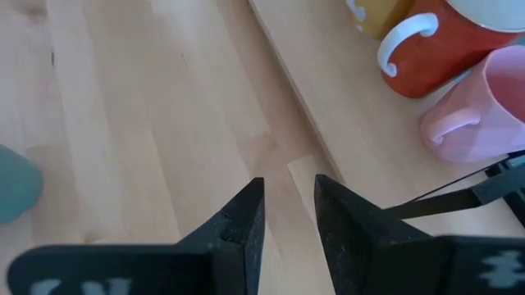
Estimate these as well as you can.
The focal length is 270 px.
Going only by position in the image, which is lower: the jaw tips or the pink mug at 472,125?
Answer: the jaw tips
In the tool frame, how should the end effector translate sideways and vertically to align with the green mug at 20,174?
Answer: 25.1 cm left, then 6.1 cm down
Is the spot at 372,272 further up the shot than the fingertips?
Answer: no
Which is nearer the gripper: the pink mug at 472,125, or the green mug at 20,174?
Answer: the pink mug
